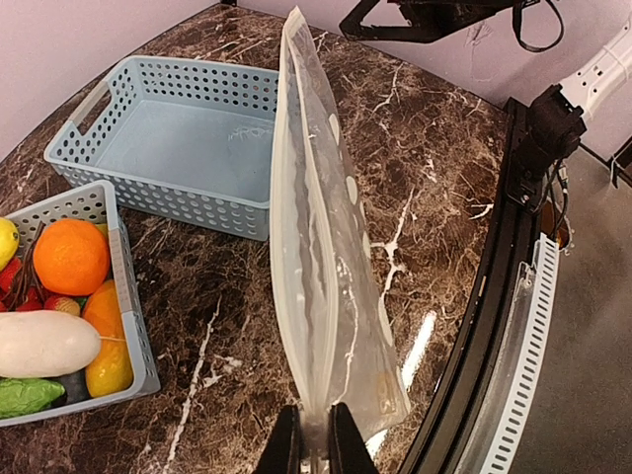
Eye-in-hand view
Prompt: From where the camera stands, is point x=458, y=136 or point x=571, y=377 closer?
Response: point x=571, y=377

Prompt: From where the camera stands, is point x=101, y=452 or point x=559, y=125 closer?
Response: point x=101, y=452

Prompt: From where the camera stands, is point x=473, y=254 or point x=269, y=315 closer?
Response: point x=269, y=315

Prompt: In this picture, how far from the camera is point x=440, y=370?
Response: I'd say 317 mm.

